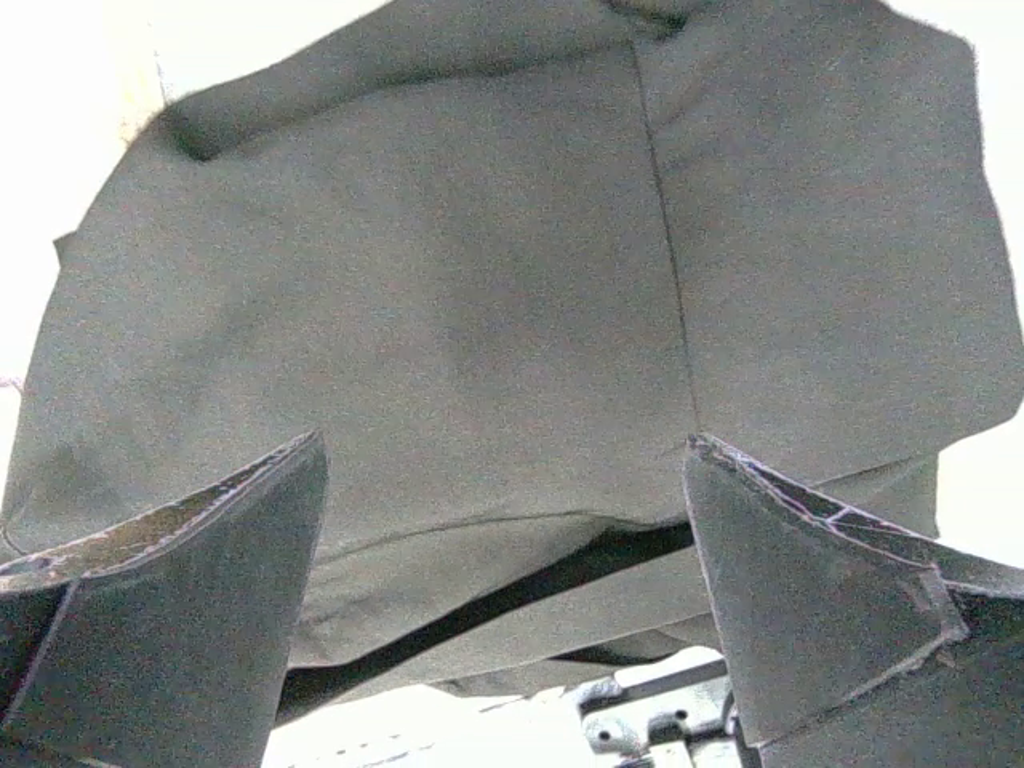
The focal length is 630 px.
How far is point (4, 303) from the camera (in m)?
0.30
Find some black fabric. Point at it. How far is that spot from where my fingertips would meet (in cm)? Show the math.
Where the fingertips would meet: at (504, 456), depth ≈ 14.9 cm
Black fabric: at (506, 244), depth ≈ 18.5 cm
Forward = object depth − fingertip depth = 18.5 − 14.9 = 3.6 cm
Right of the fingertips ≈ 0.0 cm
Down from the fingertips ≈ -5.9 cm
Distance = √(forward² + right² + down²) = √(3.6² + 0.0² + (-5.9)²) = 6.9 cm
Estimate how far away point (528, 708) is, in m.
0.32
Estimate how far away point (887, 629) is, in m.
0.07
